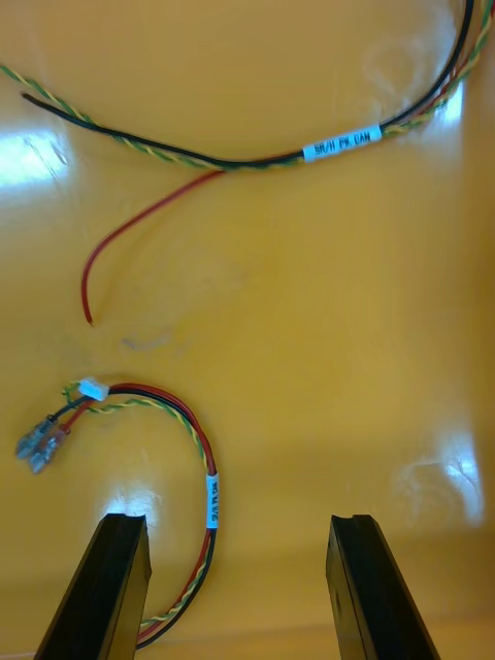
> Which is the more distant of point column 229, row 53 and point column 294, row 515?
point column 294, row 515
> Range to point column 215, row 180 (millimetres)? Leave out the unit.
133
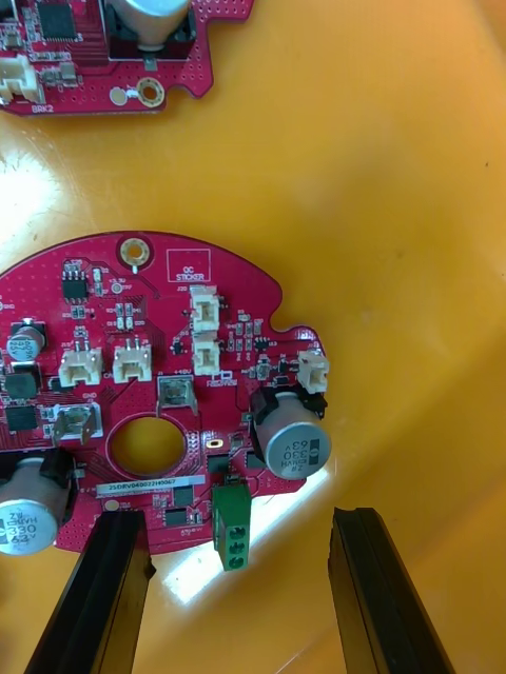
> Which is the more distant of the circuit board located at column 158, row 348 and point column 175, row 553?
point column 175, row 553
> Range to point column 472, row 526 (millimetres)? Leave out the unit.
134
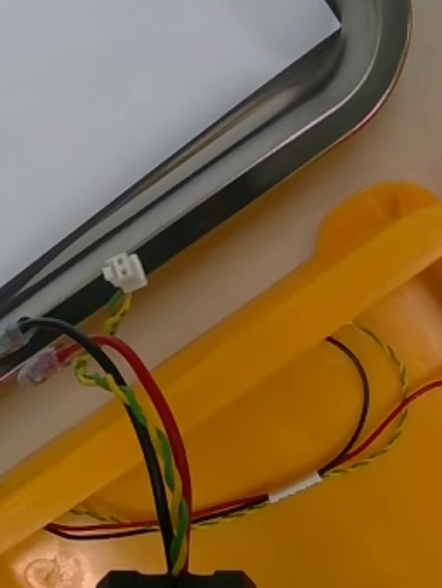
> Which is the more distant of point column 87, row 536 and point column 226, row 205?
point column 87, row 536
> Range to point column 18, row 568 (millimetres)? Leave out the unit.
308
